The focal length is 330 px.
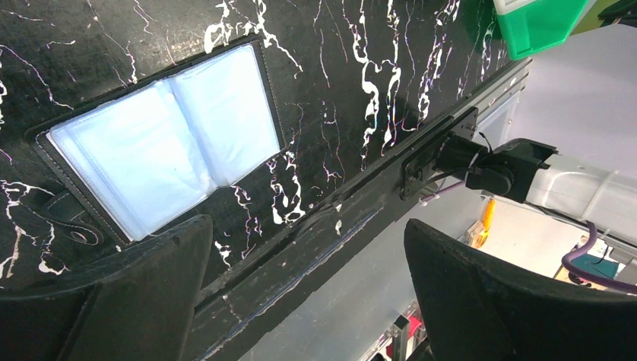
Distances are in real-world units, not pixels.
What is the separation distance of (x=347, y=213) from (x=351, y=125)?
13.0 centimetres

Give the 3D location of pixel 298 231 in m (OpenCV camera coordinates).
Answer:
(-0.024, 0.059, 0.382)

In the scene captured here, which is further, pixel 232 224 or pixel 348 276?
pixel 348 276

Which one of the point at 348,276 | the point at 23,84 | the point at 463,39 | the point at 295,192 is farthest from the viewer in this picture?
the point at 348,276

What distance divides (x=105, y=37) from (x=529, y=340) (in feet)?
0.743

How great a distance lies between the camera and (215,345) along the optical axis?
369 millimetres

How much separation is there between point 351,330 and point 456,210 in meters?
0.353

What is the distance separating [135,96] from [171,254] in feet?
0.444

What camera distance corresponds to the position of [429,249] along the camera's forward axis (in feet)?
0.388

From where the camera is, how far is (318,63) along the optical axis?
0.958 ft

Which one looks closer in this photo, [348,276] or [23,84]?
[23,84]

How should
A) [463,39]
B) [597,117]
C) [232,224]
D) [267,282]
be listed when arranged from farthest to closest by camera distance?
[597,117], [463,39], [267,282], [232,224]

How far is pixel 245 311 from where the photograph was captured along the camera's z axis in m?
0.380

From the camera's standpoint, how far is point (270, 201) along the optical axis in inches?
12.89

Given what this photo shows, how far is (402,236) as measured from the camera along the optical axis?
1.964ft

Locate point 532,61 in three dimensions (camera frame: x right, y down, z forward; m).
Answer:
(0.410, -0.229, 0.634)

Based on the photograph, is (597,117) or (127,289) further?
(597,117)

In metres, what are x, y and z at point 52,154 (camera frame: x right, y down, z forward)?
(-0.155, -0.015, 0.186)

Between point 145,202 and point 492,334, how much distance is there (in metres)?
0.222

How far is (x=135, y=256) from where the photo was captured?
0.093m

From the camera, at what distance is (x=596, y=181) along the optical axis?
1.254 ft

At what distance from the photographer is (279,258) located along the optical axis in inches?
14.99

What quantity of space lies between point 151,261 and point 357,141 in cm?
31.2
